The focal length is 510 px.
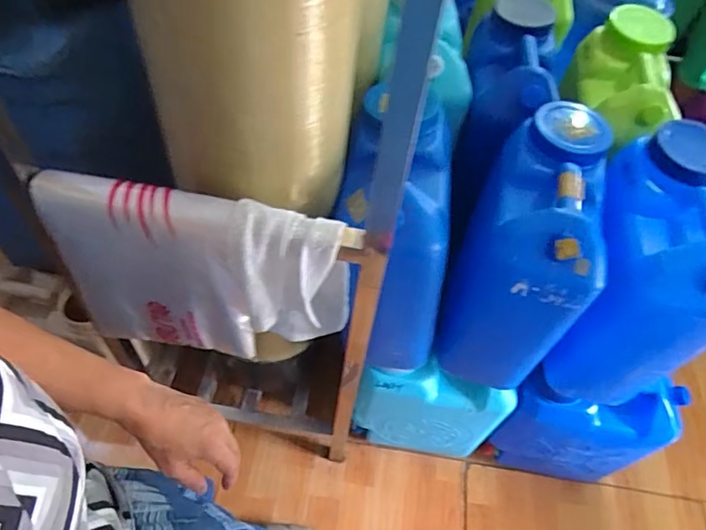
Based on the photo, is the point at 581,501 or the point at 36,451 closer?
the point at 36,451

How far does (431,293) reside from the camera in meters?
0.79

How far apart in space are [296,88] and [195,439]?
380mm

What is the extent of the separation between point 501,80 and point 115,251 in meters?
0.80

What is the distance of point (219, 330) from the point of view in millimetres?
724

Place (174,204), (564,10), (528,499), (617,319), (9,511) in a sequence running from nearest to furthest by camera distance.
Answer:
(9,511) → (174,204) → (617,319) → (564,10) → (528,499)

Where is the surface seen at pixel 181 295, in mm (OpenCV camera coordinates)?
(-227, 40, 678)

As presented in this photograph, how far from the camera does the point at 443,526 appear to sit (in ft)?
4.26

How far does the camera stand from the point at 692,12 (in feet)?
6.45

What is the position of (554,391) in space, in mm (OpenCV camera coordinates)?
(398, 251, 1017)

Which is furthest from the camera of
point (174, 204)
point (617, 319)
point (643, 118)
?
point (643, 118)

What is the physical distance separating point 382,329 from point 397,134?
32.8 cm

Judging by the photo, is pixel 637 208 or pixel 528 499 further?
pixel 528 499

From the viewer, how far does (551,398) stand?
1.04 metres

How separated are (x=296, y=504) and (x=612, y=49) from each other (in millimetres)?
1231

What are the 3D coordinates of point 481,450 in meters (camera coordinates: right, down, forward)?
(0.333, 0.481, 1.334)

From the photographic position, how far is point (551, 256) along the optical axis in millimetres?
694

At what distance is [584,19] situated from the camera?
1.33 meters

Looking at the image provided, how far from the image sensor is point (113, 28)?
80.9 centimetres

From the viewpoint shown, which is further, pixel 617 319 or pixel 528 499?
pixel 528 499

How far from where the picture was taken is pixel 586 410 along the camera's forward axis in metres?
1.05

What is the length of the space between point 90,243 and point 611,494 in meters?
1.40

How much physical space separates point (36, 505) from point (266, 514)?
111.2 centimetres
